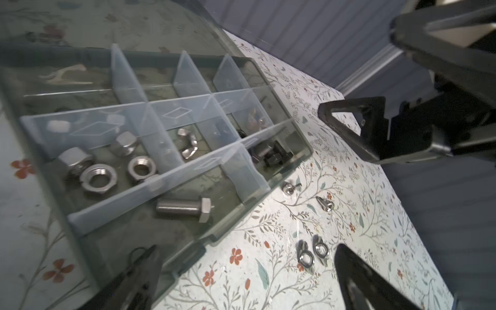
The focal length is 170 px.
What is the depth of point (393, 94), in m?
0.637
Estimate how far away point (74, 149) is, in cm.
13.4
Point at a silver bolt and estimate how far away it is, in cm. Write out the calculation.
Position in the image: (197, 208)
Edge pixels: (159, 199), (210, 212)
Size in the image = sqrt((210 - 159)**2 + (212 - 199)**2) = 53 px
True size ~ 5.0 cm
Depth = focal length * true size / size in the image = 170 * 5.0 / 53 = 16.0 cm
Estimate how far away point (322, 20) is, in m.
0.490
